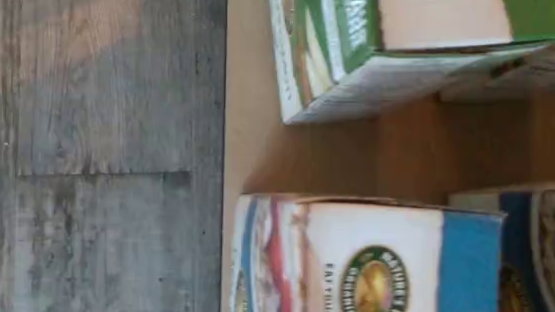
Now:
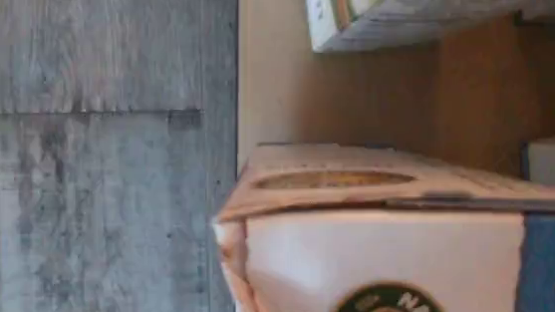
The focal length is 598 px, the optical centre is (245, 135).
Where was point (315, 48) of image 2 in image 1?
[285, 120]
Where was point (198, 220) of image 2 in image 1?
[186, 266]
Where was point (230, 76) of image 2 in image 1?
[215, 145]
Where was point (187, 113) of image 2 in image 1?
[179, 174]
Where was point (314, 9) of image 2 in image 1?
[284, 92]
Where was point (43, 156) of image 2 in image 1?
[55, 212]
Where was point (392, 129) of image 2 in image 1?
[345, 185]
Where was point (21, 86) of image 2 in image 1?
[39, 152]
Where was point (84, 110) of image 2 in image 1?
[92, 172]
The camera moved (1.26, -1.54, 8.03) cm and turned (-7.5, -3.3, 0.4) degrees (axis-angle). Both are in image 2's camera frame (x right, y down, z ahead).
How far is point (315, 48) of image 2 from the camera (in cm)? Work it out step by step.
Match in image 1: (285, 120)
Lens distortion: small
With the camera's turn undone = (285, 120) rotated by (7.5, 3.3, -0.4) degrees = (320, 40)
Parallax in y = 40 - 48 = -8 px, too small to triangulate
Depth ~ 28.6 cm
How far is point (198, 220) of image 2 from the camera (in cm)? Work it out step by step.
Match in image 1: (186, 266)
Lens distortion: small
With the camera's turn undone = (186, 266) rotated by (7.5, 3.3, -0.4) degrees = (222, 186)
Parallax in y = 186 - 220 = -34 px
Pixels from centre = 186 - 135 = 51 px
Depth = (focal length * move down - pixels from centre * move ahead) / parallax = (598 * (-1.54) - 51 * 8.03) / (-34) = (-920.92 - 409.53) / (-34) = -1330.45 / (-34) = 39.1 cm
